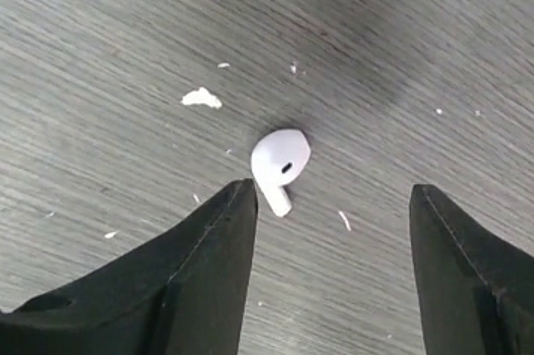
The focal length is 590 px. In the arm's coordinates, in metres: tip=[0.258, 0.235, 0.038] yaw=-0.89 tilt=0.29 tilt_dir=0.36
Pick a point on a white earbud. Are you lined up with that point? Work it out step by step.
White earbud: at (279, 156)
Going straight down, the gripper lands at: (323, 130)
Error right in the image ≈ -0.013 m
Error up in the image ≈ -0.005 m
Image right, in the arm's axes = (cos(yaw), sin(yaw)) = (cos(-0.89), sin(-0.89)) = (0.629, -0.777)
Image up, in the arm's axes = (-sin(yaw), cos(yaw)) = (0.777, 0.629)
Move = error right × image right + error up × image up = -0.013 × (0.629, -0.777) + (-0.005) × (0.777, 0.629) = (-0.012, 0.007) m
Target = tip + move = (0.258, 0.235) + (-0.012, 0.007) = (0.246, 0.242) m
Length of the move = √((-0.012)² + 0.007²) = 0.014 m
Lined up (within 0.02 m)? 0.014 < 0.02, so yes
